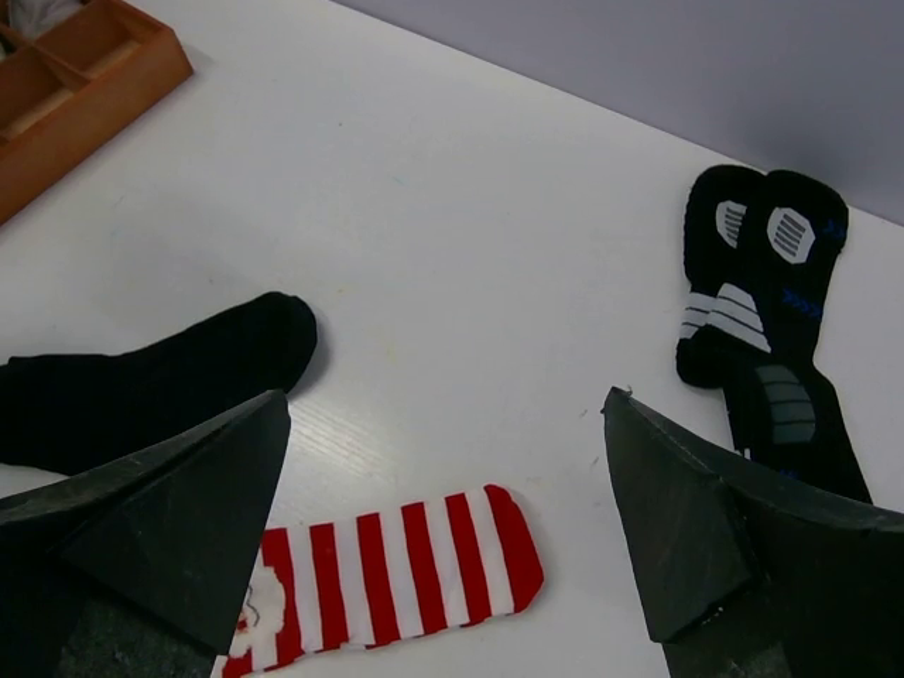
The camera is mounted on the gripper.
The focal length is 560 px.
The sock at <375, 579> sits 36 cm from the camera.
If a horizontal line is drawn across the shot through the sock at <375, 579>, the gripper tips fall above it.
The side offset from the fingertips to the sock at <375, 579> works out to 5 cm to the left.
